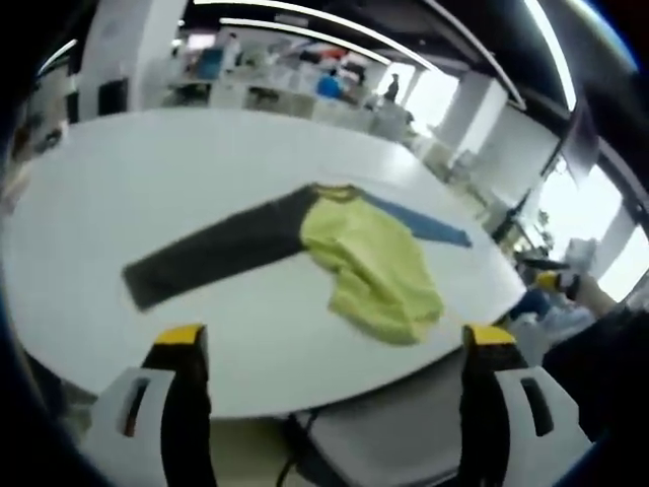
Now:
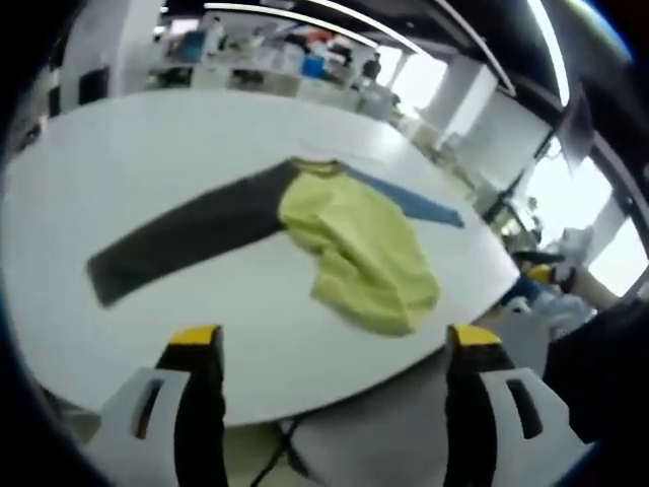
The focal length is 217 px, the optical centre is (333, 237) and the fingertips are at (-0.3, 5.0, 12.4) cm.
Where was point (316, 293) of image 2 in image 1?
[333, 306]
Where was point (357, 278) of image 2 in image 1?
[369, 295]
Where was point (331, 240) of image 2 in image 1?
[346, 261]
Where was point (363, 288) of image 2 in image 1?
[374, 304]
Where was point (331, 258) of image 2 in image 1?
[346, 276]
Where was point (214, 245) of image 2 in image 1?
[242, 261]
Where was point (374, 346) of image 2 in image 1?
[384, 354]
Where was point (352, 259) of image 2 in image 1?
[365, 277]
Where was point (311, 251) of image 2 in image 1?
[329, 269]
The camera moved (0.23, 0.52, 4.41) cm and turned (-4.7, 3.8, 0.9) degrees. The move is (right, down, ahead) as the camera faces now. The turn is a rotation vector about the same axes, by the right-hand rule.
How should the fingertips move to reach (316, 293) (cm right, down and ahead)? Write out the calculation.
In image 1: (333, 306)
Lens distortion: small
With the camera's turn undone = (333, 306) rotated by (4.7, -3.8, -0.9) degrees = (320, 287)
Disparity in y = 287 - 293 = -6 px, too small to triangulate
Depth ≈ 28.0 cm
Right of the camera = (x - centre x) · depth / focal length = (316 - 333) · 28.0 / 217 = -2.2 cm
Down from the camera = (y - centre y) · depth / focal length = (293 - 237) · 28.0 / 217 = 7.2 cm
From the fingertips = (right, down, depth) - fingertips = (-2.2, 7.2, 28.0) - (-0.3, 5.0, 12.4) = (-1.9, 2.2, 15.6) cm
Between the fingers? no
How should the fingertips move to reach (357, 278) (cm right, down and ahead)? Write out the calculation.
In image 1: (369, 295)
Lens distortion: small
With the camera's turn undone = (369, 295) rotated by (4.7, -3.8, -0.9) degrees = (355, 275)
Disparity in y = 275 - 278 = -3 px, too small to triangulate
Depth ≈ 30.9 cm
Right of the camera = (x - centre x) · depth / focal length = (357 - 333) · 30.9 / 217 = 3.4 cm
Down from the camera = (y - centre y) · depth / focal length = (278 - 237) · 30.9 / 217 = 5.8 cm
From the fingertips = (right, down, depth) - fingertips = (3.4, 5.8, 30.9) - (-0.3, 5.0, 12.4) = (3.7, 0.8, 18.5) cm
Between the fingers? no
